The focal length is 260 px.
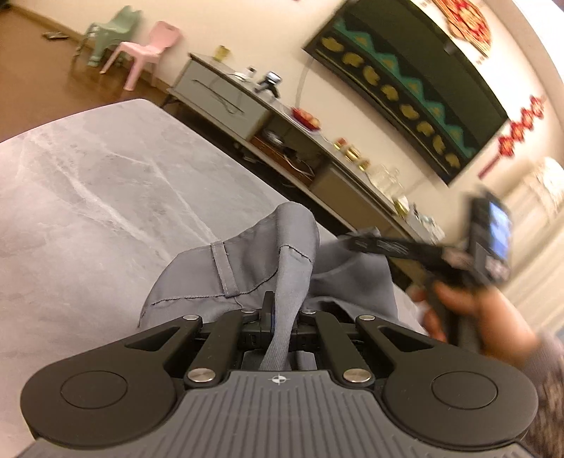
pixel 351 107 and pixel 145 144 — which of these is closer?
pixel 145 144

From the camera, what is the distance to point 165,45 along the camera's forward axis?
4.946 ft

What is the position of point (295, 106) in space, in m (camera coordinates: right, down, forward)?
(0.117, -0.908, 1.705)

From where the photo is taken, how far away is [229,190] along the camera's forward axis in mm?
477

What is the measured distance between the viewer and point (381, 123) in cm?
165.4

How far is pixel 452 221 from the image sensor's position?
1.94 meters

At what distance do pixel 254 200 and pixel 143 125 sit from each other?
10.58 inches

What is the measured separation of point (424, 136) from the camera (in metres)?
1.55

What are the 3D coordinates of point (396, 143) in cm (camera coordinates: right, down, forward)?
(85.4, -67.0, 170.9)

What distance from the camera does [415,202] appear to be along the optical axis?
1927mm

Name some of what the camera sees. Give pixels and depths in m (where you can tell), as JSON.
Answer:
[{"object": "grey marble-look table", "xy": [88, 176], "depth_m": 0.280}, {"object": "dark wall hanging", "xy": [405, 81], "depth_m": 1.376}, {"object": "grey garment", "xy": [247, 261]}]

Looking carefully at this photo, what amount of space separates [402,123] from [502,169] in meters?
1.06

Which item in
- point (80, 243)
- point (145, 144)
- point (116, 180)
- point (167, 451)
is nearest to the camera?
point (167, 451)

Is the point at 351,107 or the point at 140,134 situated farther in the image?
the point at 351,107

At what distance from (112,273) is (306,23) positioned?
189.6 centimetres

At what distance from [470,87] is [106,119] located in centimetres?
205.2

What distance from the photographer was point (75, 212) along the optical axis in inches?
9.39

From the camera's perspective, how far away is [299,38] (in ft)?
4.70
